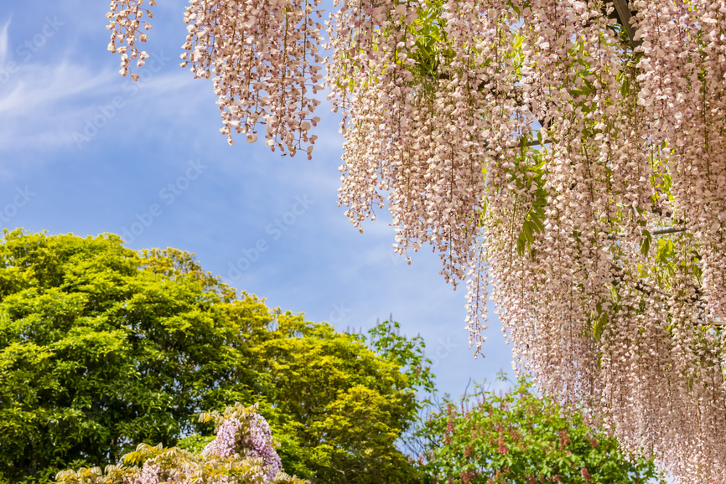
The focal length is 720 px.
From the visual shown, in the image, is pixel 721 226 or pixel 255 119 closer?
pixel 255 119

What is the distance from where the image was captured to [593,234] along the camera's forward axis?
14.1 ft

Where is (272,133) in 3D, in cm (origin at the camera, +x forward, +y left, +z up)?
(246, 31, 37)

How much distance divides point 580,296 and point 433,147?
6.65 feet

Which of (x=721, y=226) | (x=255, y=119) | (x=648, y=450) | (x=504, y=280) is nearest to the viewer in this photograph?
(x=255, y=119)

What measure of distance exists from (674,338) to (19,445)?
662cm

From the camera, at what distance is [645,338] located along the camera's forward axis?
602 cm

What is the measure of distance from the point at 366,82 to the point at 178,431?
5677mm

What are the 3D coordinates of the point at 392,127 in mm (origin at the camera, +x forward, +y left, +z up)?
(3429, -142, 548)

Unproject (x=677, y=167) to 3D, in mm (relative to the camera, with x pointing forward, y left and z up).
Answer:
(3663, -1590, 379)

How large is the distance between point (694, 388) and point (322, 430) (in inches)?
211

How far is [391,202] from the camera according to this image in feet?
14.1

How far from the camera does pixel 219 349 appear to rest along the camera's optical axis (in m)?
9.25

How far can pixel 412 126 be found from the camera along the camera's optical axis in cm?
384

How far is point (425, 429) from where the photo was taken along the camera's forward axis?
1199 cm

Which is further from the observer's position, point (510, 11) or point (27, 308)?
point (27, 308)

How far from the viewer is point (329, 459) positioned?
31.6 ft

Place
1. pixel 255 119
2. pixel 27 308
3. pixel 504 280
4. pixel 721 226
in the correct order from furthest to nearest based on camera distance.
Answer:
1. pixel 27 308
2. pixel 504 280
3. pixel 721 226
4. pixel 255 119

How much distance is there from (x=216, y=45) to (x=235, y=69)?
0.14 meters

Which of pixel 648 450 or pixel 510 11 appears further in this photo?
pixel 648 450

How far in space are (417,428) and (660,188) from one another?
309 inches

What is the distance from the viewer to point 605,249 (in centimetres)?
446

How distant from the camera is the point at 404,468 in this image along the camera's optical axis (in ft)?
36.0
